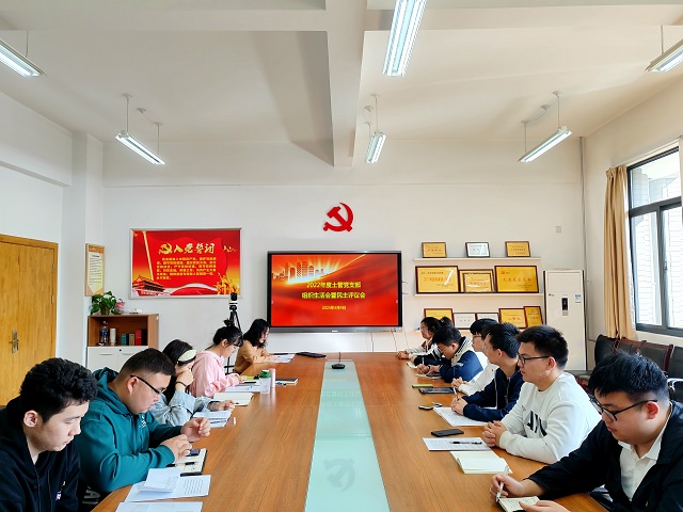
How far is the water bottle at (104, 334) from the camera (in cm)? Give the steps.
Edges: (104, 321), (103, 345)
Real span ≈ 31.9 cm
Span in pixels = sqrt((104 - 103)^2 + (345 - 321)^2) = 24 px
Focal length ≈ 530 px
Depth = focal length * real span / span in pixels = 530 * 31.9 / 24 = 704.5 cm
